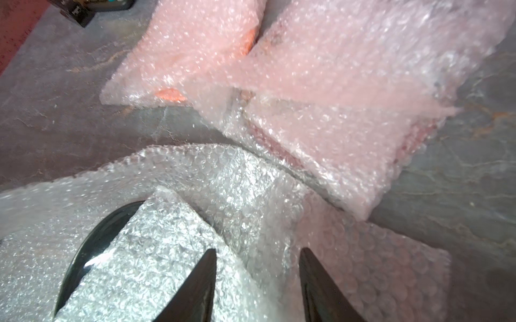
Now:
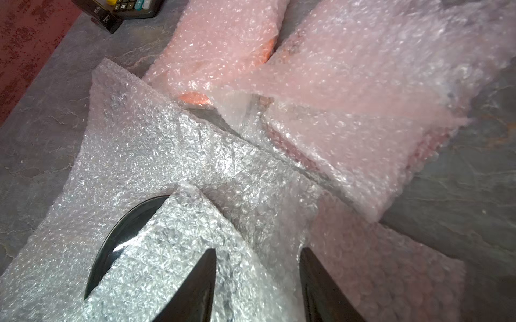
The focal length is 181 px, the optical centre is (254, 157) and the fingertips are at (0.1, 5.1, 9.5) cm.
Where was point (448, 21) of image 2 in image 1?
[433, 7]
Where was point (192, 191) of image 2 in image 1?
[169, 195]
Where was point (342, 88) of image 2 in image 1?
[326, 80]
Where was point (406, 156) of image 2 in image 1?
[394, 149]
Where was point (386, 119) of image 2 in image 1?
[373, 111]
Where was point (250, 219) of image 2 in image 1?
[234, 223]
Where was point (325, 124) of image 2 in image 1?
[309, 119]
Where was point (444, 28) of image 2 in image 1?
[429, 14]
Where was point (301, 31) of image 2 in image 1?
[283, 20]
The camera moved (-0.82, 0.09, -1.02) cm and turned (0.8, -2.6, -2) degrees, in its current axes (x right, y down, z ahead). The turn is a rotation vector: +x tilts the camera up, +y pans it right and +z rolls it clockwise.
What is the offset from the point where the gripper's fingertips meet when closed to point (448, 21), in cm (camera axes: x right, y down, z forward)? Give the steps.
In image 1: (433, 7)
Lens distortion: small
With the camera's turn undone = (433, 7) rotated by (-0.8, 2.6, 2) degrees = (453, 11)
Disparity in y = 11 - 21 = -10 px
Pixels from centre = 11 - 157 = -146 px
Depth = (focal length · move down - pixels from centre · move ahead) / disparity = (181 · 0.09 - (-146) · (-1.02)) / (-10) = (16.29 - 148.92) / (-10) = -132.63 / (-10) = 13.3 cm
Right of the camera ≈ 14.4 cm
Down from the camera ≈ -9.4 cm
Offset = (right, down, depth) - fingertips = (14.4, -9.4, 13.3) - (0.1, 5.1, 9.5) = (14.3, -14.5, 3.8) cm
If I closed now, would that point be between the fingertips? no
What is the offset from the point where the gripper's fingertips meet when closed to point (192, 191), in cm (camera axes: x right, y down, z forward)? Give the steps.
In image 1: (169, 195)
Lens distortion: small
With the camera's turn undone = (169, 195) rotated by (-0.8, 2.6, 2) degrees = (177, 194)
Disparity in x = 177 - 192 = -15 px
Pixels from centre = 177 - 254 = -77 px
Depth = (focal length · move right - pixels from centre · move ahead) / disparity = (181 · (-0.82) - (-77) · (-1.02)) / (-15) = (-148.42 - 78.54) / (-15) = -226.96 / (-15) = 15.1 cm
Right of the camera ≈ -5.2 cm
Down from the camera ≈ 2.6 cm
Offset = (right, down, depth) - fingertips = (-5.2, 2.6, 15.1) - (0.1, 5.1, 9.5) = (-5.3, -2.5, 5.6) cm
If I closed now, would that point be between the fingertips? no
